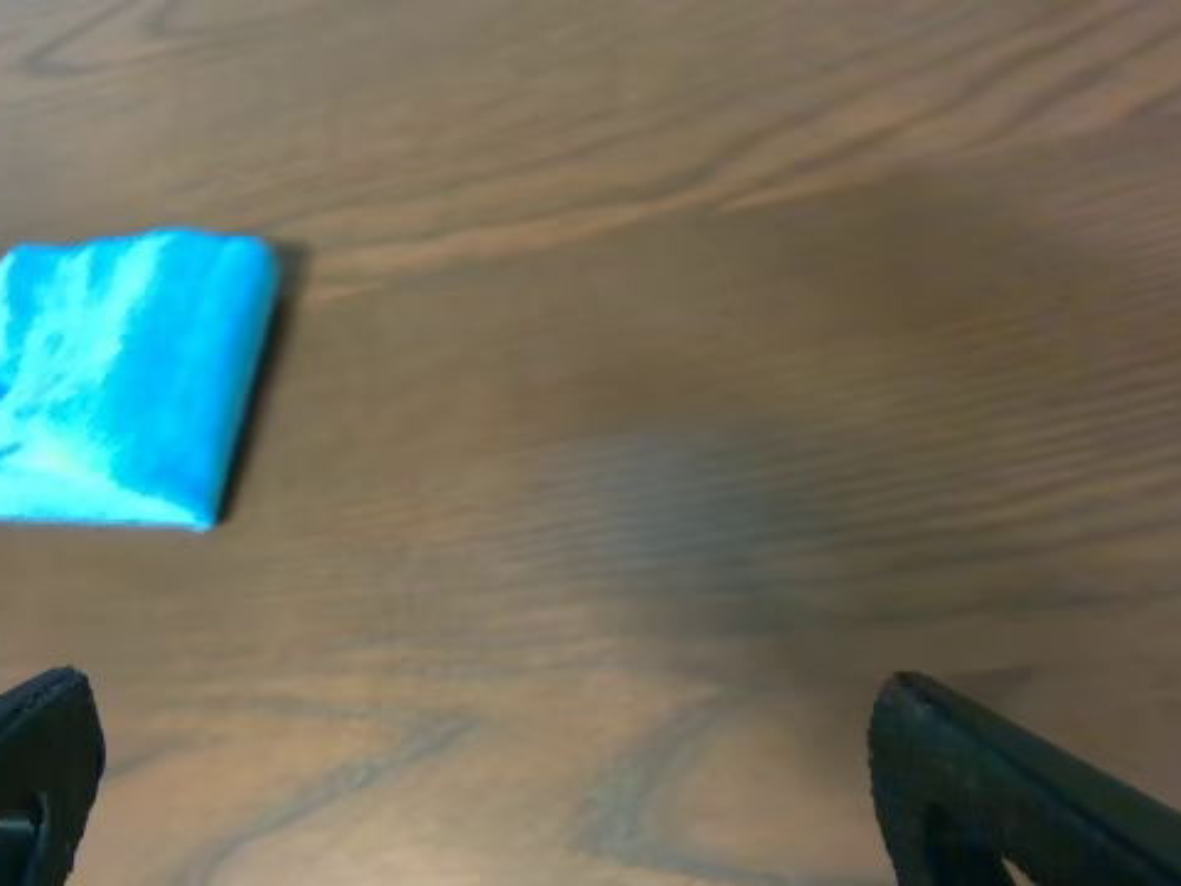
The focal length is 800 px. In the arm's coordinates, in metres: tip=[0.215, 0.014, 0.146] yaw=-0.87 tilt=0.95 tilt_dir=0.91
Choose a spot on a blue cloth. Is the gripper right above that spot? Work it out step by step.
Blue cloth: at (62, 417)
Going straight down, the gripper lands at: (626, 808)
Gap right in the image ≈ -0.187 m
Gap up in the image ≈ 0.128 m
Image right, in the arm's axes = (cos(yaw), sin(yaw)) = (cos(-0.87), sin(-0.87)) = (0.645, -0.764)
Image up, in the arm's axes = (-sin(yaw), cos(yaw)) = (0.764, 0.645)
Move = gap right · image right + gap up · image up = -0.187 · (0.645, -0.764) + 0.128 · (0.764, 0.645) = (-0.023, 0.225) m
Goal = tip + move = (0.215, 0.014) + (-0.023, 0.225) = (0.192, 0.239) m
Length of the move = √((-0.023)² + 0.225²) = 0.226 m
Lined up (within 0.02 m)? 0.226 ≥ 0.02, so no
